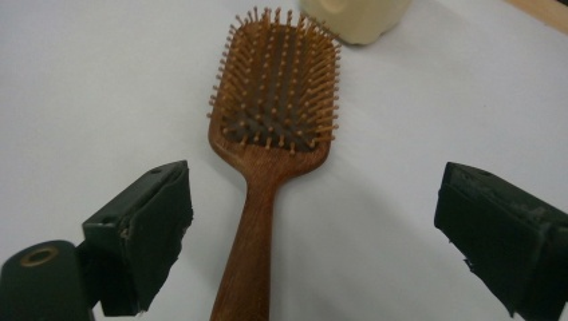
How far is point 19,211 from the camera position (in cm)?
16.8

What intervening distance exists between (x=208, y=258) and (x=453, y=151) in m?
0.193

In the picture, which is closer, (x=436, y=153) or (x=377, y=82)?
(x=436, y=153)

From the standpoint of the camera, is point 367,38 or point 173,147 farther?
point 367,38

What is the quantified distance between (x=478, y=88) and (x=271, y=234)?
0.225 metres

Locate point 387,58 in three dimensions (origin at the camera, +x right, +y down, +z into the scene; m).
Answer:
(0.092, -0.090, 0.257)

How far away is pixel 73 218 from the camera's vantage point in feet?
0.558

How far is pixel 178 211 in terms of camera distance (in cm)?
8.5

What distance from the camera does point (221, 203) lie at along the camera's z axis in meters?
0.185

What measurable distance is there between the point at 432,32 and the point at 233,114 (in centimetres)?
21.9

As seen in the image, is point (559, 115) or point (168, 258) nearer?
point (168, 258)

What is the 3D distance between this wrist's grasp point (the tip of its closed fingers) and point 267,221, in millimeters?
64

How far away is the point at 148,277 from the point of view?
0.069m

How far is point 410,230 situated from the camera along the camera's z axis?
19.2 centimetres

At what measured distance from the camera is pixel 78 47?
8.73 inches

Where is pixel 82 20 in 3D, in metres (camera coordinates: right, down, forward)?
(-0.163, -0.113, 0.234)

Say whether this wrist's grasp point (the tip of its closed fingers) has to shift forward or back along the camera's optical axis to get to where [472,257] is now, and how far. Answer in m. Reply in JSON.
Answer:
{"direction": "back", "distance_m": 0.033}

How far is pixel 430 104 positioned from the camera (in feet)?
0.786

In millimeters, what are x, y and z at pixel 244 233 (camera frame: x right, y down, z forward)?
(-22, 41, 162)

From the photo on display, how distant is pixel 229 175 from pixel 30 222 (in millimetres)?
116

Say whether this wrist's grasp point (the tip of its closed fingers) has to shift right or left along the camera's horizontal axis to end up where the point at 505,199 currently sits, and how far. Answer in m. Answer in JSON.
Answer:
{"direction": "right", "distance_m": 0.045}

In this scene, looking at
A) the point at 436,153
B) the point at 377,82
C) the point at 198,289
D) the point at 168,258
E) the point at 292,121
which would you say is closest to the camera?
the point at 168,258

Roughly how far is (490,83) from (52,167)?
13.65 inches

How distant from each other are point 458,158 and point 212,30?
22.4 cm

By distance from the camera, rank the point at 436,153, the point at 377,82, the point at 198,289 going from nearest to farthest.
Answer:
the point at 198,289 → the point at 436,153 → the point at 377,82

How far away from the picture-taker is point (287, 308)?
16.4 centimetres

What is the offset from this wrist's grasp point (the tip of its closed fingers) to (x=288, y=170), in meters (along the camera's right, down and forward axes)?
(-0.006, 0.000, 0.071)
